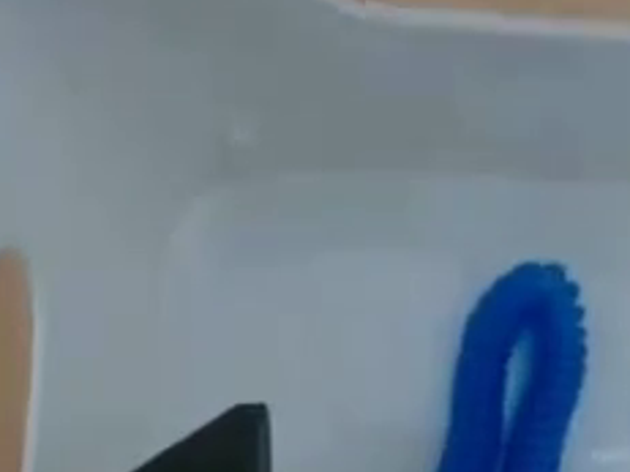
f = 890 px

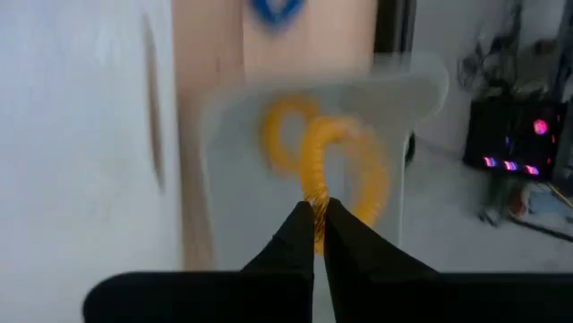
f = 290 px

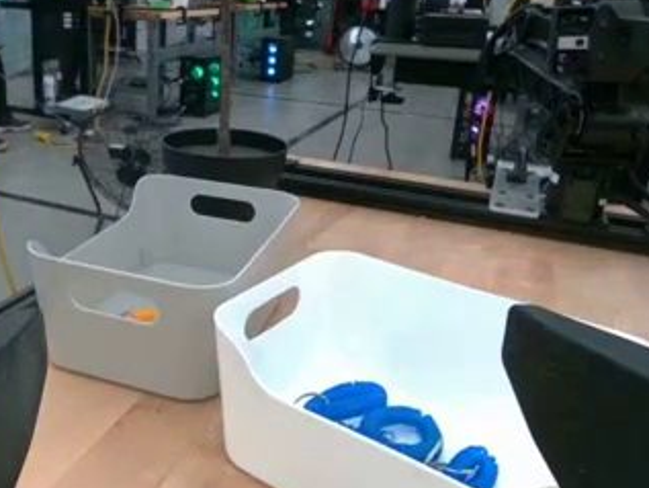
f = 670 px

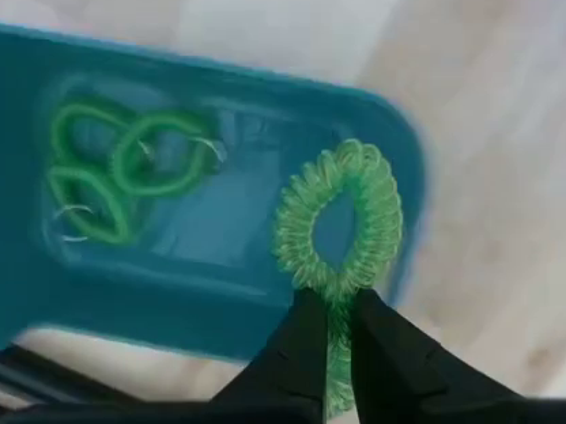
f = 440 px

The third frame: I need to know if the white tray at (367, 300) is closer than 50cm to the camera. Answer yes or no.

Yes.

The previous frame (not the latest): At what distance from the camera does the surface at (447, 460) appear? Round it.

Roughly 37cm.

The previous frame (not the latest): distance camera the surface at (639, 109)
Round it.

About 66cm from the camera.

